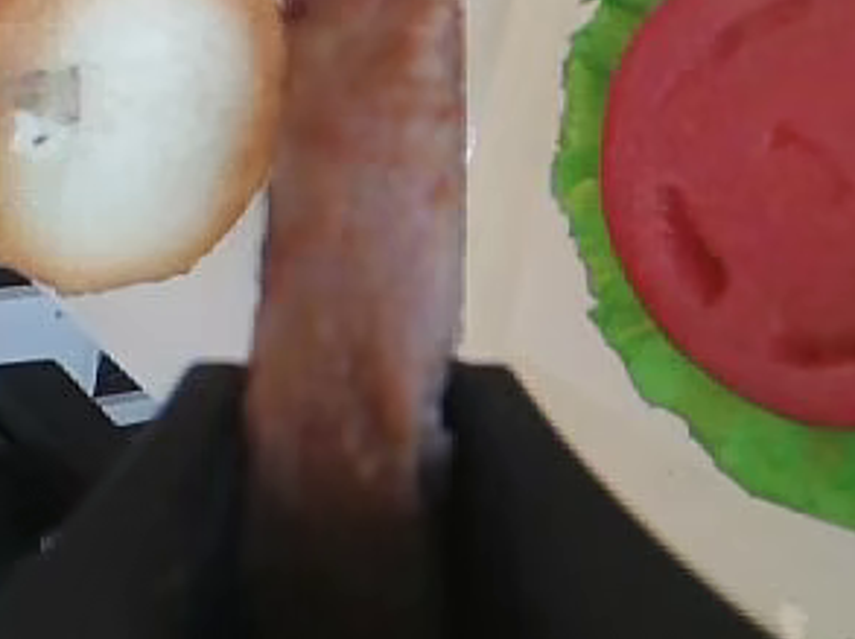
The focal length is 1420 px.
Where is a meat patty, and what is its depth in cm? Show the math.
Pixel: (363, 246)
Opposite edges: (246, 397), (439, 400)
Size in pixels = sqrt((439 - 246)**2 + (400 - 397)**2) = 193 px
Actual size ~ 1.4 cm
Depth = focal length * actual size / size in pixels = 1420 * 1.4 / 193 = 10.3 cm
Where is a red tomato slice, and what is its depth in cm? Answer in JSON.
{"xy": [850, 153], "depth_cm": 23.1}
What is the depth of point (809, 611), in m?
0.272
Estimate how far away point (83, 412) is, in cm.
50.5
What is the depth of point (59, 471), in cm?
47.8
